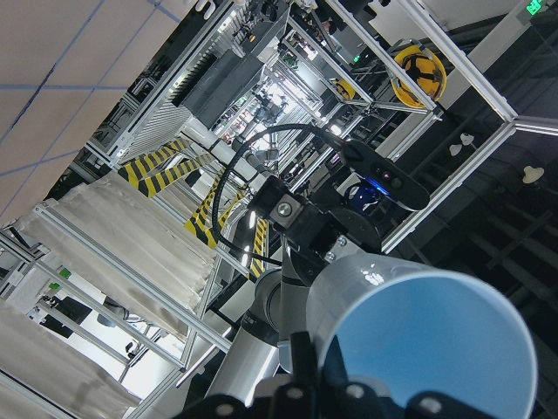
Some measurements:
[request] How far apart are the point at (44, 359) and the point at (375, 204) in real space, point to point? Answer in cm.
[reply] From the point at (44, 359) to the point at (375, 204) it is 228.4 cm.
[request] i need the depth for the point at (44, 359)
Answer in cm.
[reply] From where the picture was taken, the point at (44, 359) is about 208.5 cm away.
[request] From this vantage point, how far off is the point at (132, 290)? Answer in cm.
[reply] The depth of the point at (132, 290) is 232.3 cm.
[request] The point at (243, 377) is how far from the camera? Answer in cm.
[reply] The distance from the camera to the point at (243, 377) is 54.8 cm.
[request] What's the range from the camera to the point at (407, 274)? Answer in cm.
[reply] The range from the camera to the point at (407, 274) is 14.4 cm.
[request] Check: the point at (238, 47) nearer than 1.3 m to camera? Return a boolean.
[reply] False
